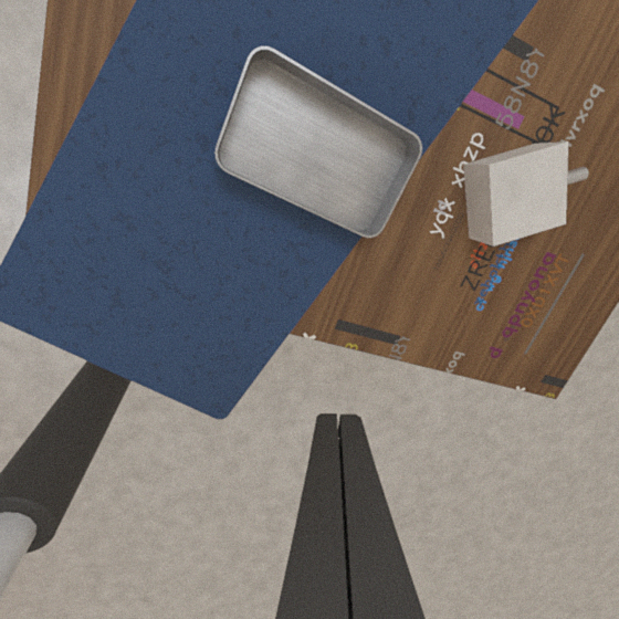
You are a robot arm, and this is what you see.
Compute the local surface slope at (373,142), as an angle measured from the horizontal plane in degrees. 0 degrees
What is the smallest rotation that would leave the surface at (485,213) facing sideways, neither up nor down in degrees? 1 degree
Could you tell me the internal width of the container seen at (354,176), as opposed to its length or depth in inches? 4 inches
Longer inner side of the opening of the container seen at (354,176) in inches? 6 inches
